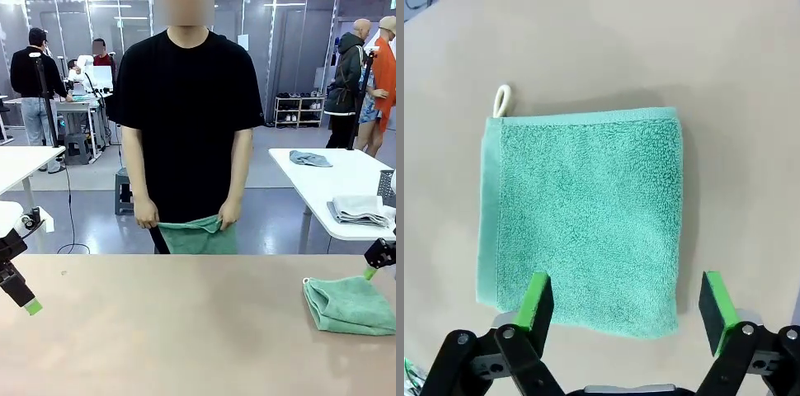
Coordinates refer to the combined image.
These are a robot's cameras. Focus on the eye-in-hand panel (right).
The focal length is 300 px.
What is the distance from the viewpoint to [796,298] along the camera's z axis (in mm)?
204

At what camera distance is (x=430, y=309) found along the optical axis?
1.259 ft

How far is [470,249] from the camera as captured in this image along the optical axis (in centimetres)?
31.5

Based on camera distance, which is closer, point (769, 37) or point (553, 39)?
point (769, 37)

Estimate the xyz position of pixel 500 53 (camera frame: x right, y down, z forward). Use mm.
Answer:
(-97, -136, 250)

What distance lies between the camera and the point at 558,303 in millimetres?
232

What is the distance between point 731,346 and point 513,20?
0.959 ft

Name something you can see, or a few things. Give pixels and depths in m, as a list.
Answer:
- towel [583, 218]: 0.218 m

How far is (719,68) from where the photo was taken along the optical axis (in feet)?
0.630

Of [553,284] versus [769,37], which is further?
[553,284]

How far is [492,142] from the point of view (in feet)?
0.778

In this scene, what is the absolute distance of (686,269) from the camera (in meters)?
0.234

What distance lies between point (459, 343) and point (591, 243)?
136 millimetres

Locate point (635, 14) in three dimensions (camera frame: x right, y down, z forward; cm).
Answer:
(2.4, -14.4, 20.3)

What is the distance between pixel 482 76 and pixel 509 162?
0.104m

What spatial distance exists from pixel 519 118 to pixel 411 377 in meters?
0.993

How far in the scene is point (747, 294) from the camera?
8.63 inches

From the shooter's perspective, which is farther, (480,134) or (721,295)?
(480,134)
